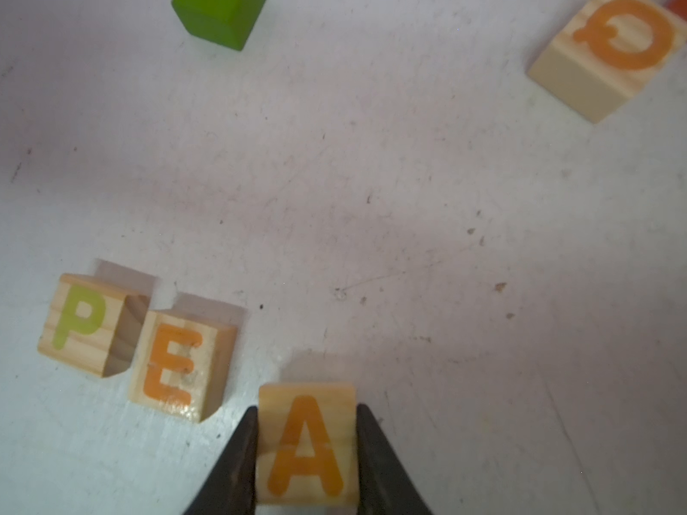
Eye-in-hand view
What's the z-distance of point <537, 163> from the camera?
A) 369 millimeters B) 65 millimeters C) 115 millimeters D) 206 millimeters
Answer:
C
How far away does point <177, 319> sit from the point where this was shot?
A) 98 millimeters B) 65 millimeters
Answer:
A
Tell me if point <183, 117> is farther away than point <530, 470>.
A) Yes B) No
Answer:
A
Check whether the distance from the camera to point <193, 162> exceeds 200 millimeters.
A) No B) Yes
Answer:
A
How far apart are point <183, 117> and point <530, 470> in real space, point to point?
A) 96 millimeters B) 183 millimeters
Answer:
B
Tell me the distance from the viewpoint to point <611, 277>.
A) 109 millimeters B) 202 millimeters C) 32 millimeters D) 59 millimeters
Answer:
A
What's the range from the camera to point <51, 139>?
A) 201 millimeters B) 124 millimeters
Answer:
B
